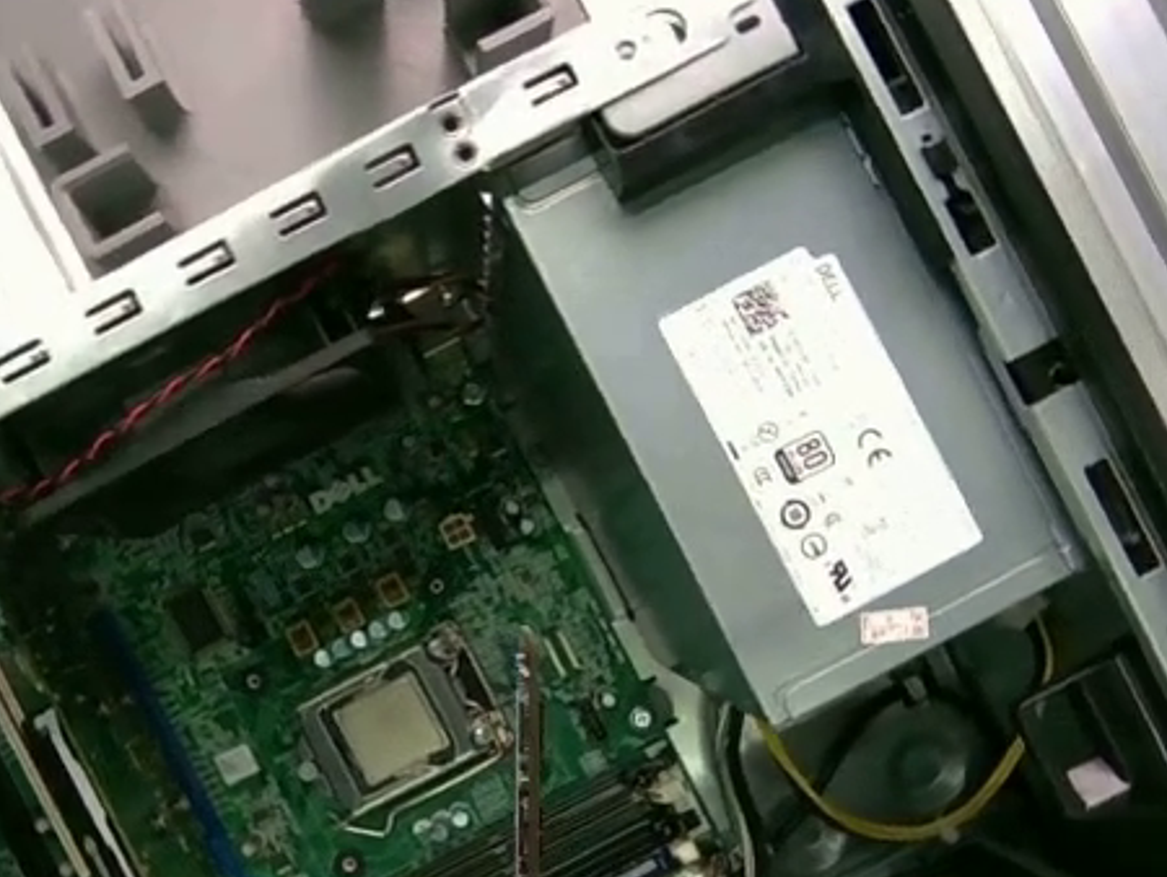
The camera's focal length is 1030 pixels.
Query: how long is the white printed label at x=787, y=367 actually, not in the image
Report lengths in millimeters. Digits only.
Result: 78
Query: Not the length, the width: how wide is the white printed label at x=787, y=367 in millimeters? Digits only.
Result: 43
